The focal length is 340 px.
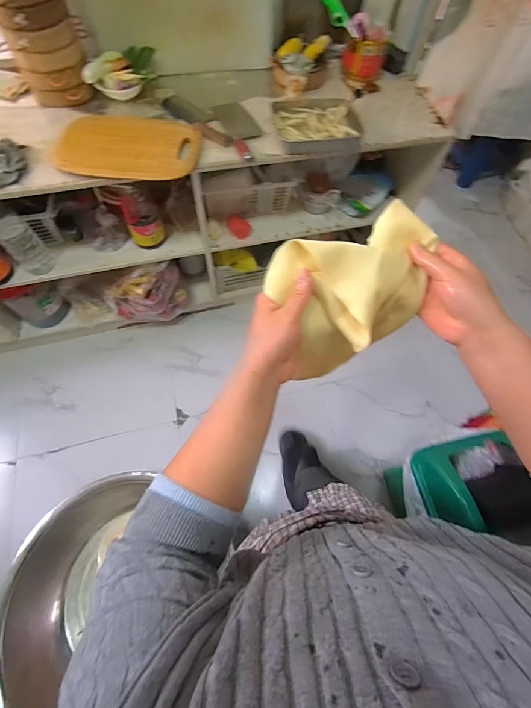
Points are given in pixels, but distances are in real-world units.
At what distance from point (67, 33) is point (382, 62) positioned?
920mm

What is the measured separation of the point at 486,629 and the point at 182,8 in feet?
4.29

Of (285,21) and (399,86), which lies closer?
(285,21)

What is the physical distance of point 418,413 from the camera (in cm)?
136.5

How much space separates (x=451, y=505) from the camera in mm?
875

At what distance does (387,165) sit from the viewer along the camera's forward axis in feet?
3.90

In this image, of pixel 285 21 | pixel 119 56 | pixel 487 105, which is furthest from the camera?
pixel 487 105

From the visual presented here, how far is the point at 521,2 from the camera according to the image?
103.1cm

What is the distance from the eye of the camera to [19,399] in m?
1.26

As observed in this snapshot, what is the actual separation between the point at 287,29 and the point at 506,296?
149.1 centimetres

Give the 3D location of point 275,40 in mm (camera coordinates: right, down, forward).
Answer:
(33, -984, 945)

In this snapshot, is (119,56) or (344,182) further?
(344,182)

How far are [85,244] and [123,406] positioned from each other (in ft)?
1.97

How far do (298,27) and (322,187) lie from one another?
1.613 feet

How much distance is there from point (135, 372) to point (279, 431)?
0.60 meters

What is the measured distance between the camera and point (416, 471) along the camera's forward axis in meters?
0.96

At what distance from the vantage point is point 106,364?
1.32 meters

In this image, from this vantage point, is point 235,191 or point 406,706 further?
point 235,191

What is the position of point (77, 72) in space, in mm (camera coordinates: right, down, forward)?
(-497, -751, 822)

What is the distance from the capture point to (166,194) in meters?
1.04

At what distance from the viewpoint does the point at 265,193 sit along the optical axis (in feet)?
3.55

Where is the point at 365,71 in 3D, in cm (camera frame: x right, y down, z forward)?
(32.5, -91.9, 98.4)

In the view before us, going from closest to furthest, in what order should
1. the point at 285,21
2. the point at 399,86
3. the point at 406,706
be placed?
the point at 406,706 → the point at 285,21 → the point at 399,86
